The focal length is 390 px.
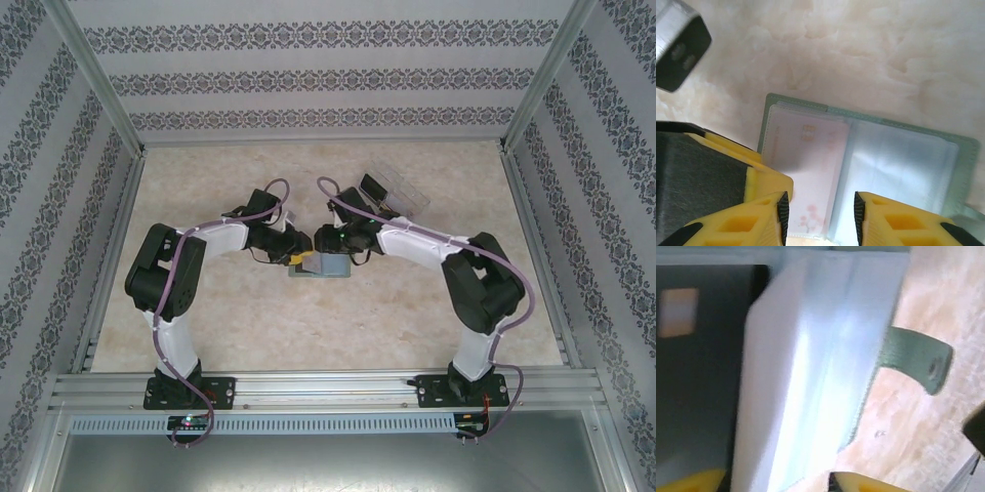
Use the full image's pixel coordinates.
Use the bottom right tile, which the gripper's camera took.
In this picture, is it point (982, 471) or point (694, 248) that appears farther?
point (982, 471)

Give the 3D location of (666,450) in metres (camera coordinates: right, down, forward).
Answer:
(-0.040, 0.021, 0.098)

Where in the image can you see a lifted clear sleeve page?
(804, 365)

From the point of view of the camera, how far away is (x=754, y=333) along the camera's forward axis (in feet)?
0.337

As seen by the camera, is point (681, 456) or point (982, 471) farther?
point (982, 471)

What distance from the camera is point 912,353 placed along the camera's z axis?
17.3 centimetres

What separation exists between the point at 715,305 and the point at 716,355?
14 millimetres

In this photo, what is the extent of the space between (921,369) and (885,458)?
129mm

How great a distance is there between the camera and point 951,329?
27.8cm

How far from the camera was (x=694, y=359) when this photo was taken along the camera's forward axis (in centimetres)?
9.4

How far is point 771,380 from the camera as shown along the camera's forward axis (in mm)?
101

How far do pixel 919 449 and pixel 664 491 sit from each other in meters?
0.299

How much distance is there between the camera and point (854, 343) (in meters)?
0.155

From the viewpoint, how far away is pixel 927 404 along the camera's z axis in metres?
0.309

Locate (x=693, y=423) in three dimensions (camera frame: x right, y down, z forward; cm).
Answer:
(-3.4, 1.5, 10.3)

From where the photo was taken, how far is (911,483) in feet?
1.255

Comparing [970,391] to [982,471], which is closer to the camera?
[970,391]

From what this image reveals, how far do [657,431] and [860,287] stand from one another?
3.41 inches
